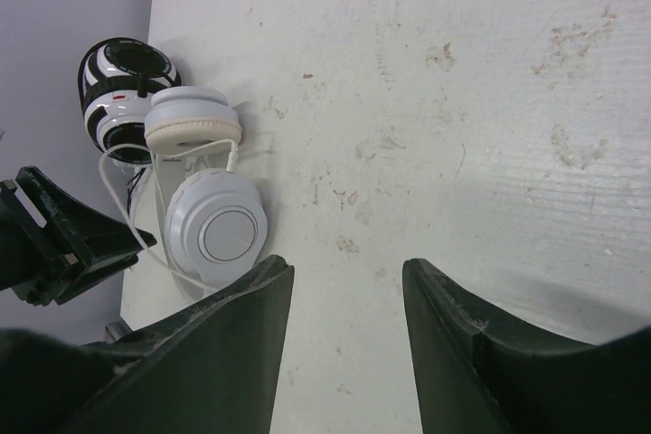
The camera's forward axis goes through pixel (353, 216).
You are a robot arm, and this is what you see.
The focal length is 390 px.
Using the camera's axis convention (x forward, y left, z up), give the vector in millimetres that goes from the gripper's fingertips to the glossy black-and-white headset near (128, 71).

[260, 233, 170]

Where is the white headphones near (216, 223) located with respect to the camera? Answer as x, y, z in millimetres, with axes x forward, y left, z up.

[313, 109, -6]

